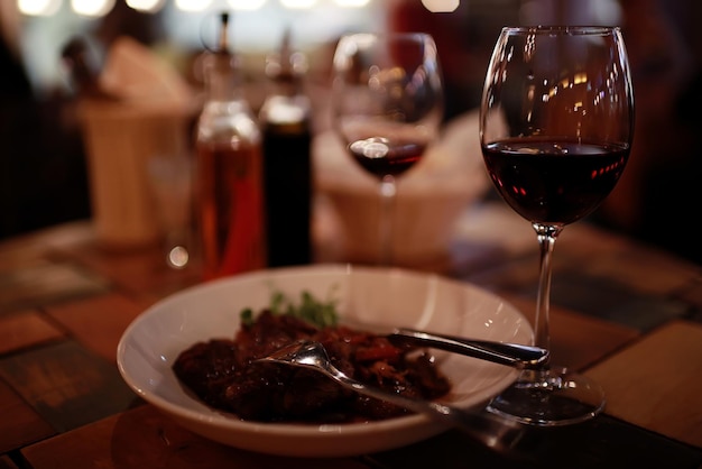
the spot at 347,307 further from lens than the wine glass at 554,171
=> Yes
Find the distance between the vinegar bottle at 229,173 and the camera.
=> 785 mm
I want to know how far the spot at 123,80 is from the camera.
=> 927 mm
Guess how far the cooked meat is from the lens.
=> 563 mm
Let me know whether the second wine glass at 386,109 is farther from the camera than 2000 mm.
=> No
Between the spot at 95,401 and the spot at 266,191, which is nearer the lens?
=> The spot at 95,401
